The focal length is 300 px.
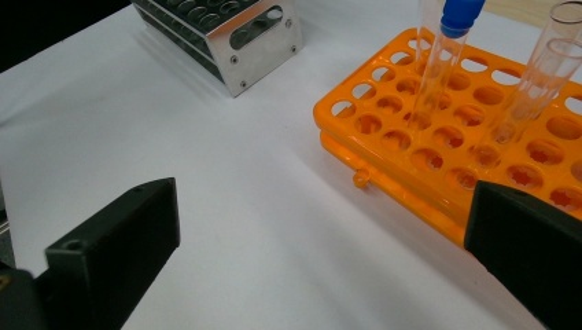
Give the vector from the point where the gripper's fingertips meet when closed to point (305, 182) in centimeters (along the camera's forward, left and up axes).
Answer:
(13.1, -0.3, -0.8)

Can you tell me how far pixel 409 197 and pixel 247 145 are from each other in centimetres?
14.9

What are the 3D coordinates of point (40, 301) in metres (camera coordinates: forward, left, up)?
(0.051, 0.043, -0.023)

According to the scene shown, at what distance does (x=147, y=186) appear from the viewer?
0.09 m

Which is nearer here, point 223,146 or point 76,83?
point 223,146

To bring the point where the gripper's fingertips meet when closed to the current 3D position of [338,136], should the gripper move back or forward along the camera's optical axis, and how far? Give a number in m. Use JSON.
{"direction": "forward", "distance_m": 0.098}

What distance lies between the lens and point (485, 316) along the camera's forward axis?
170 millimetres

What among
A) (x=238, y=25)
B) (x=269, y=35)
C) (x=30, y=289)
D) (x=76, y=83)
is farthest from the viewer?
(x=76, y=83)

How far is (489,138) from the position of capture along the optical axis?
17.9 centimetres

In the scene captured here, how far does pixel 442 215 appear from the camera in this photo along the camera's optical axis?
0.18 metres

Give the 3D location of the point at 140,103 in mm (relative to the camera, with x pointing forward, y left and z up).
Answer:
(344, 174, 70)

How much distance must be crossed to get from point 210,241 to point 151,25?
342 millimetres

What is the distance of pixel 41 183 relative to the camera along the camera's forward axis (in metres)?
0.30

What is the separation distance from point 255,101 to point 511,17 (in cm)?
30.0

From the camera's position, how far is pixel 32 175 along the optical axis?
0.31 m

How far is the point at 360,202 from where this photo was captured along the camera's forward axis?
0.22 meters

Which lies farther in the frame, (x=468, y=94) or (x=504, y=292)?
(x=468, y=94)

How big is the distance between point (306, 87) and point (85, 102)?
0.910ft

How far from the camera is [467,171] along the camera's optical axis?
171mm

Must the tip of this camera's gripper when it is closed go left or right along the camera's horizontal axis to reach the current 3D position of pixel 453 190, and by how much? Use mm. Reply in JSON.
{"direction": "right", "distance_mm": 82}

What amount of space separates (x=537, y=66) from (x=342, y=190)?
0.14 meters

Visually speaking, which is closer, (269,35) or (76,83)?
(269,35)

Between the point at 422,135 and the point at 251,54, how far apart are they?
0.615 feet

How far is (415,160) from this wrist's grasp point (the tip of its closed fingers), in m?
0.10

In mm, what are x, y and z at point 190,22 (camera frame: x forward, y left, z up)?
(274, 93, 131)

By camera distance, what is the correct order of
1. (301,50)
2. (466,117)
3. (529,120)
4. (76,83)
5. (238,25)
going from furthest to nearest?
(76,83)
(301,50)
(238,25)
(466,117)
(529,120)

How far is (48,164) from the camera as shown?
31.9cm
